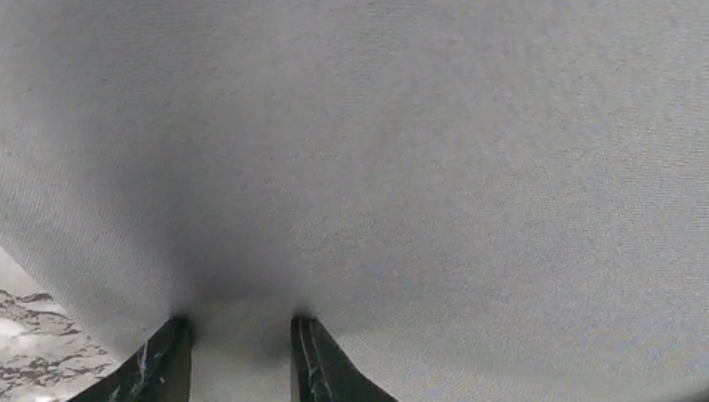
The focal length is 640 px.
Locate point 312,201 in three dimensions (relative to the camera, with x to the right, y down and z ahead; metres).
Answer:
(-0.009, 0.000, 0.134)

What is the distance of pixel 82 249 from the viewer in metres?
0.13

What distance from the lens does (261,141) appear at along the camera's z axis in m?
0.12

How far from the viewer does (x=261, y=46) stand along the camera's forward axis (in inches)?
4.57

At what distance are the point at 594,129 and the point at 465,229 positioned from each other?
0.104ft

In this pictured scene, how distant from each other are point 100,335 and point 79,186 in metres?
0.04

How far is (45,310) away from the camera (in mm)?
143

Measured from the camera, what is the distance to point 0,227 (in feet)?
0.42

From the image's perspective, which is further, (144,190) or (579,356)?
(579,356)

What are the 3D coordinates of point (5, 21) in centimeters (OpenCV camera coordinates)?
(-6.1, -3.2, 10.8)

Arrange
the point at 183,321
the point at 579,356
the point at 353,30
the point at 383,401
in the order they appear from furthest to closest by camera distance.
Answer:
the point at 579,356, the point at 183,321, the point at 353,30, the point at 383,401

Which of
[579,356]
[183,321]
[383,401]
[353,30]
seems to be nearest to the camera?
[383,401]

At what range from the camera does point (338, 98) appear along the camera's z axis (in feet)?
0.40

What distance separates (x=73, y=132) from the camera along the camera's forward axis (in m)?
0.12

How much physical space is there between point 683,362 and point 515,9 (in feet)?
0.35

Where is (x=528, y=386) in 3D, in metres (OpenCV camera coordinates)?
(0.045, 0.048, 0.169)

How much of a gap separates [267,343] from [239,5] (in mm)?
79

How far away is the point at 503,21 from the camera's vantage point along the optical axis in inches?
4.77

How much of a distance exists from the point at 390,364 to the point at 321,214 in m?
0.05

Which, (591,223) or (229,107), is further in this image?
(591,223)

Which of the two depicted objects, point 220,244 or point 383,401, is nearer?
point 383,401

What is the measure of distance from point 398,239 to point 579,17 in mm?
54

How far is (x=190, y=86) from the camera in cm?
11.8
